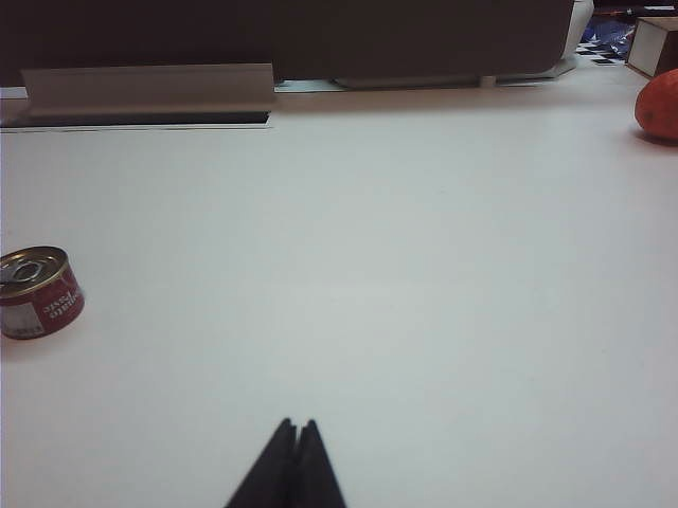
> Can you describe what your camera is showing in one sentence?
I see a white tabletop with a small dark red and gold tin can on the left, part of a round orange-red object at the right edge, and a dark panel across the top, with my dark gripper tips at the bottom.
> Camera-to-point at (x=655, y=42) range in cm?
78.3
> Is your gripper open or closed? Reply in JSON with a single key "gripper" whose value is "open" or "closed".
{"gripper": "closed"}
